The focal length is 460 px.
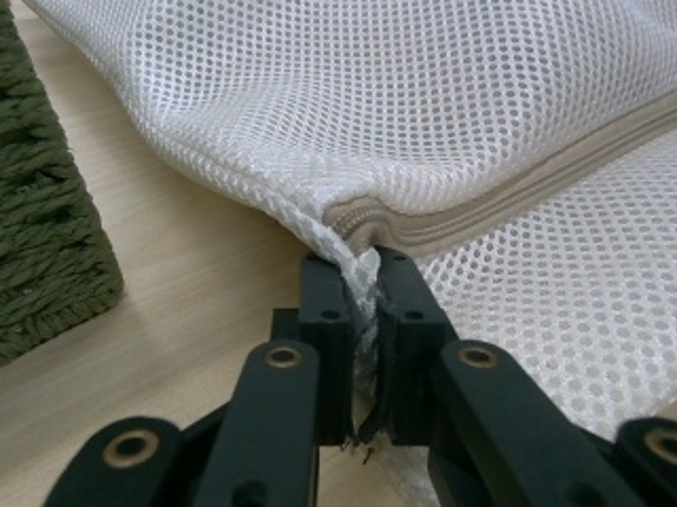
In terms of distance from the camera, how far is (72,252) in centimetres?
13.3

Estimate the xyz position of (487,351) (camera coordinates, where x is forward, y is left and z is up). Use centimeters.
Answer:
(7.4, -2.4, -1.6)

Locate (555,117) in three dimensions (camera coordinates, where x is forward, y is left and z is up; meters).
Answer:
(0.170, -0.078, 0.049)

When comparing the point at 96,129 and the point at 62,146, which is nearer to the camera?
the point at 62,146

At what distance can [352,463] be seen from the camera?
122mm

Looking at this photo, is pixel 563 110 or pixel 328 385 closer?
pixel 328 385

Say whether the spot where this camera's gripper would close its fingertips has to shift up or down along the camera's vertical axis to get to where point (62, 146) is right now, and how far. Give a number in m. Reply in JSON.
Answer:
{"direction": "up", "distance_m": 0.035}

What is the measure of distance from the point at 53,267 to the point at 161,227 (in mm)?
60

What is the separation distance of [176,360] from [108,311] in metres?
0.033

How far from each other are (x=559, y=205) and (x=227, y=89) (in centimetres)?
13.3

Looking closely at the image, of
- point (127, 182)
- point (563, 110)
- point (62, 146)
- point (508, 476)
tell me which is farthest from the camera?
point (127, 182)

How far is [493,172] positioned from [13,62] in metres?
0.138

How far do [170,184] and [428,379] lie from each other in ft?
0.555

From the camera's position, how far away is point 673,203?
16.4 centimetres

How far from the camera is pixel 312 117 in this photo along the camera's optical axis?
17.2cm

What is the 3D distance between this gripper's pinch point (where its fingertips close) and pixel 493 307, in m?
0.048

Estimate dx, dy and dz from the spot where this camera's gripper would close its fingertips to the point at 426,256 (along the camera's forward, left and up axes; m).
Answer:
(0.036, -0.024, 0.007)

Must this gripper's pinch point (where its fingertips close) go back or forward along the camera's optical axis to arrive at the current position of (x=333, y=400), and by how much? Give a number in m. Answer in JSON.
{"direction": "back", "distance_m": 0.035}

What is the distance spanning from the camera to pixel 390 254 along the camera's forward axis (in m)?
0.112

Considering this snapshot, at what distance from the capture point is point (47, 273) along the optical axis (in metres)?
0.131

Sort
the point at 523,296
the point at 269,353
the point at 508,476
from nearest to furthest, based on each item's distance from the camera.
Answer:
the point at 508,476
the point at 269,353
the point at 523,296

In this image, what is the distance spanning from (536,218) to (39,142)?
0.514 ft

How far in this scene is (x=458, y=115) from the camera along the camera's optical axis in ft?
0.549

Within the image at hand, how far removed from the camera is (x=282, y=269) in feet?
0.586

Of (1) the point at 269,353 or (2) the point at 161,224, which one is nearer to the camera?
(1) the point at 269,353

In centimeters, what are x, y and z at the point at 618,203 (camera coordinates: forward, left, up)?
(16.8, -10.0, 1.8)

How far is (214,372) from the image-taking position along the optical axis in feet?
0.473
